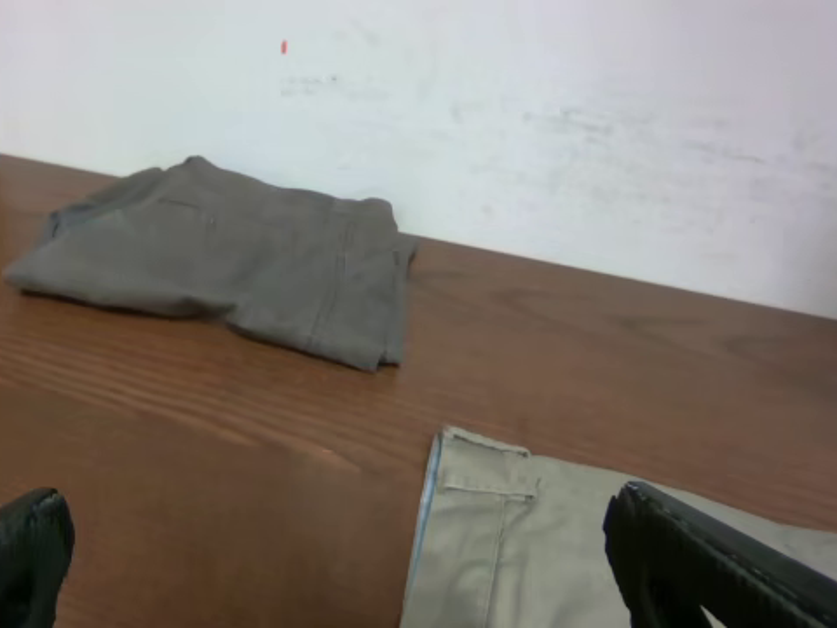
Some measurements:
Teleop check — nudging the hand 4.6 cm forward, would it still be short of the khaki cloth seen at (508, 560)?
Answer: yes
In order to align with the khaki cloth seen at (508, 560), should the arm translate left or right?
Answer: right
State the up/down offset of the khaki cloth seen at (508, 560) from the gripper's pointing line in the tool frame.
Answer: 14.5 cm down
